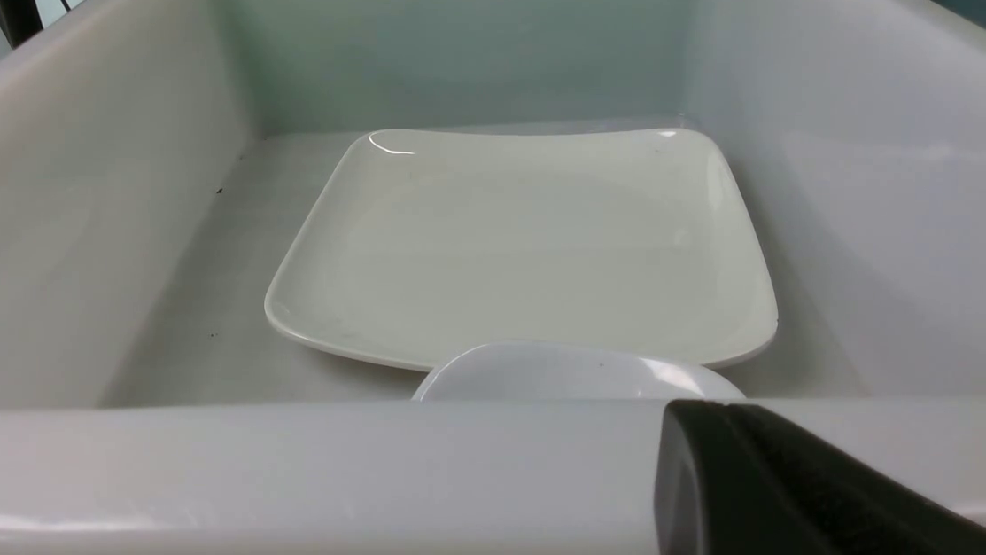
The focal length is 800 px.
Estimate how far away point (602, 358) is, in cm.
31.7
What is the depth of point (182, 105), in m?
0.502
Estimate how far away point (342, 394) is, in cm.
36.5
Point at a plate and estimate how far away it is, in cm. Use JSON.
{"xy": [570, 238], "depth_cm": 46.1}
